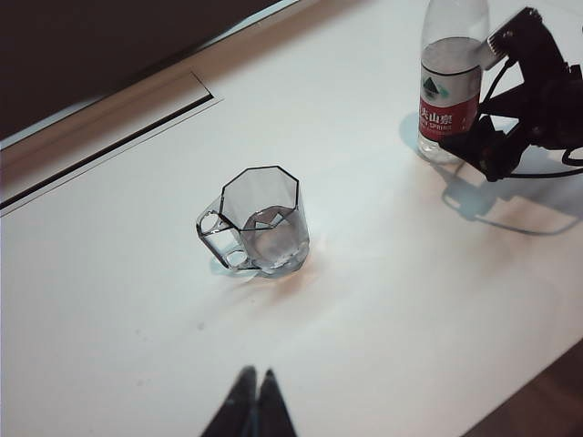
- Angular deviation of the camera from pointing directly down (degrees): 37
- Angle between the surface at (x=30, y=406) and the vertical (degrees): 90
